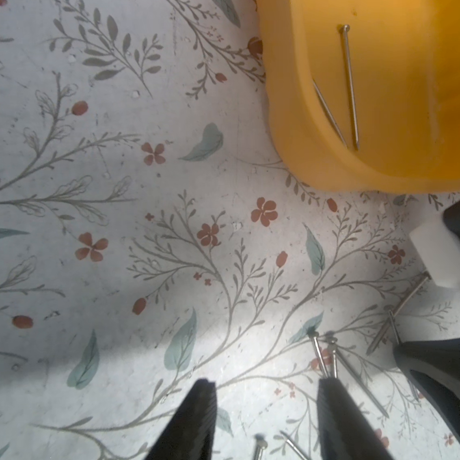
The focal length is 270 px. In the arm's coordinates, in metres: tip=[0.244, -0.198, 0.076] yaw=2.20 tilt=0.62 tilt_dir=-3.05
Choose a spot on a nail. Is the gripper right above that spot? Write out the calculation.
Nail: pixel (346, 27)
Going straight down, the gripper lands at: (224, 339)
Error right in the image ≈ 0.078 m
Error up in the image ≈ 0.185 m
Image right, in the arm's axes = (cos(yaw), sin(yaw)) = (cos(2.20), sin(2.20)) = (-0.589, 0.808)
Image up, in the arm's axes = (-sin(yaw), cos(yaw)) = (-0.808, -0.589)
Move = error right * image right + error up * image up = 0.078 * (-0.589, 0.808) + 0.185 * (-0.808, -0.589) = (-0.195, -0.046) m
New position = tip + move = (0.244, -0.198) + (-0.195, -0.046) = (0.049, -0.244) m
Distance to move = sqrt((-0.195)^2 + (-0.046)^2) = 0.200 m
Lined up (within 0.02 m)? 0.200 >= 0.02, so no
